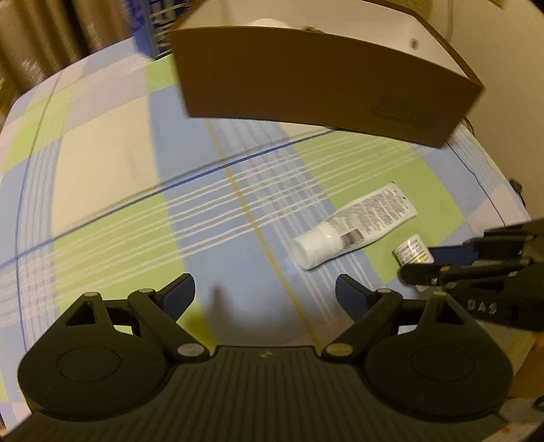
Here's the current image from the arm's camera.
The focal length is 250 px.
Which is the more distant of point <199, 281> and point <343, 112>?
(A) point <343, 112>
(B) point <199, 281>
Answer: (A) point <343, 112>
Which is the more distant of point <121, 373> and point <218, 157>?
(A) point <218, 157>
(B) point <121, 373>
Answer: (A) point <218, 157>
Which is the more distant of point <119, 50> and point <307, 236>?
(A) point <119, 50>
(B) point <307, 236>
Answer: (A) point <119, 50>
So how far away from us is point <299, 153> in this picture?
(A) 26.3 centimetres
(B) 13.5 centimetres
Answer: (A) 26.3 centimetres
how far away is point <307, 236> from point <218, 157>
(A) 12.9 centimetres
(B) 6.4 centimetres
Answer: (A) 12.9 centimetres
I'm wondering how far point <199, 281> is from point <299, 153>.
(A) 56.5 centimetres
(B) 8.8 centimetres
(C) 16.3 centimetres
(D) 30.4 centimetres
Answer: (C) 16.3 centimetres
